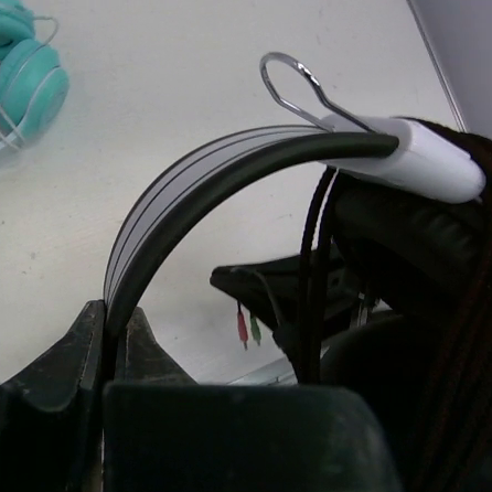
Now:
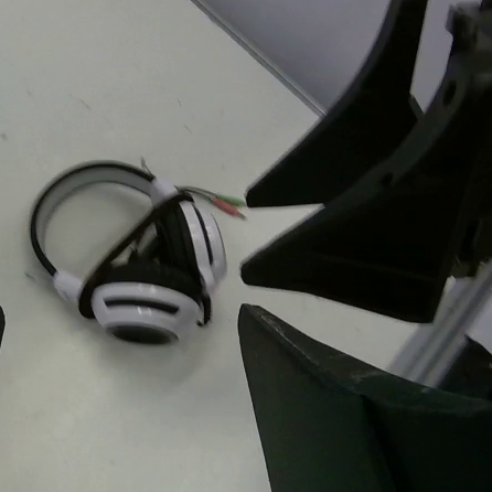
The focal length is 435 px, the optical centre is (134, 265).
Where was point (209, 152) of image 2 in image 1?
[325, 65]
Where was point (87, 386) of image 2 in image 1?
hidden
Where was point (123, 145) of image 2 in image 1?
[254, 29]
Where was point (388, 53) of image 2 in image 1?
moved
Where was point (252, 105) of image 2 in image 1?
[381, 35]
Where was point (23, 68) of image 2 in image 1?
out of view
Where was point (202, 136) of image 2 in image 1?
[325, 47]
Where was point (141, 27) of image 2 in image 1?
out of view
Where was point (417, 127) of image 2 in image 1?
moved
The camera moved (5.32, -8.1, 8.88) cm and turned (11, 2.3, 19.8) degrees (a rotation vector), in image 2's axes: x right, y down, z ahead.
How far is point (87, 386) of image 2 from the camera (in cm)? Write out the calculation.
In image 1: hidden, so can't triangulate
Estimated depth ~ 40.6 cm
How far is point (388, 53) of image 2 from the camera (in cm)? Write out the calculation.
In image 1: it moved, so can't triangulate
Estimated depth ~ 19.4 cm
